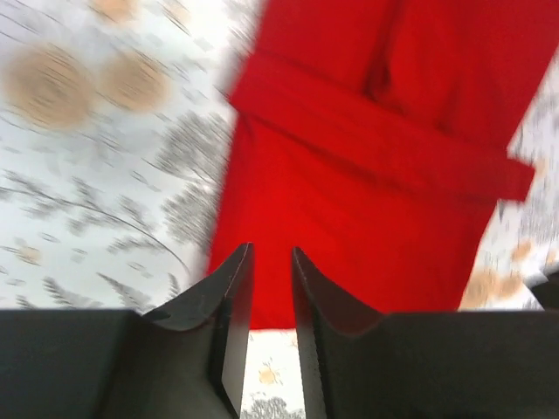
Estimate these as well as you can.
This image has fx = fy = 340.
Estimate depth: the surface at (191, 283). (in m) 0.233 metres
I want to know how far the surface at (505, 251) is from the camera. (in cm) 31.0 centimetres
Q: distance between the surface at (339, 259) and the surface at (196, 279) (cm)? 10.2 centimetres
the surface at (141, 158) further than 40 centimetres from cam no
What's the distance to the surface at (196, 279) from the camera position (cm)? 23.2 centimetres
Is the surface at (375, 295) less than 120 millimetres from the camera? no
